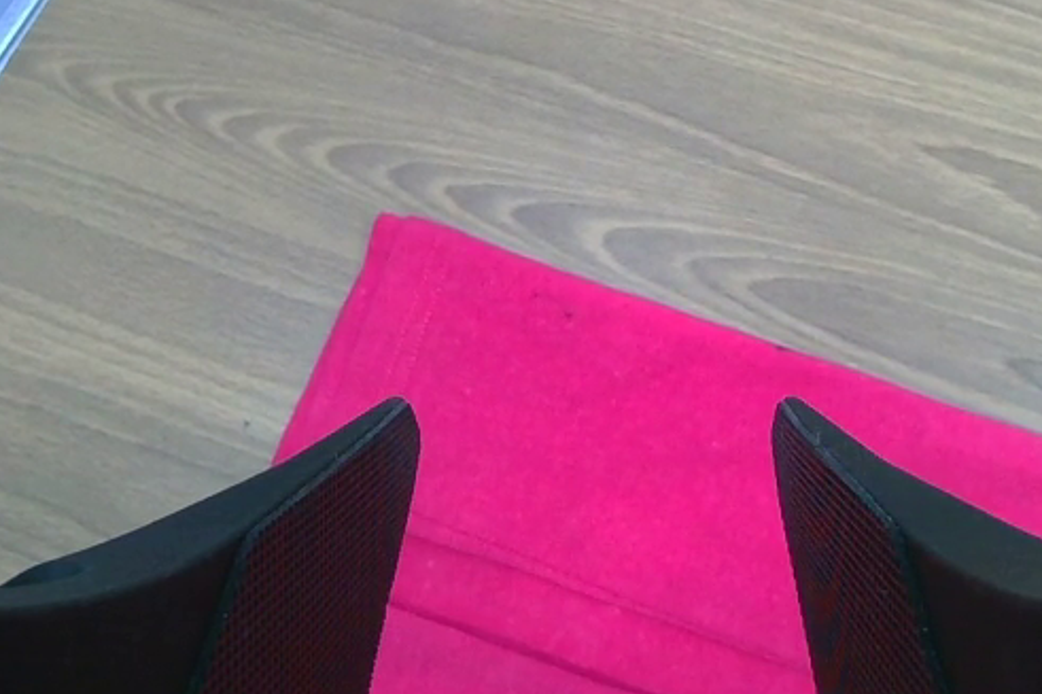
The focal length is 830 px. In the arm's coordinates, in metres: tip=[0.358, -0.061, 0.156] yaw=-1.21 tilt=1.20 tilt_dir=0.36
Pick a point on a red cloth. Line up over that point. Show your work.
Red cloth: pixel (593, 654)
Where the gripper would land: (602, 502)
Error right in the picture ≈ -0.003 m
Error up in the picture ≈ -0.048 m
Picture right, in the arm's axes = (cos(yaw), sin(yaw)) = (cos(-1.21), sin(-1.21)) = (0.353, -0.936)
Picture up, in the arm's axes = (-sin(yaw), cos(yaw)) = (0.936, 0.353)
Move = error right × picture right + error up × picture up = -0.003 × (0.353, -0.936) + (-0.048) × (0.936, 0.353) = (-0.046, -0.014) m
Goal = tip + move = (0.358, -0.061) + (-0.046, -0.014) = (0.312, -0.075) m
Distance to move = √((-0.046)² + (-0.014)²) = 0.048 m
Lined up before moving (within 0.02 m)? 0.048 ≥ 0.02, so no
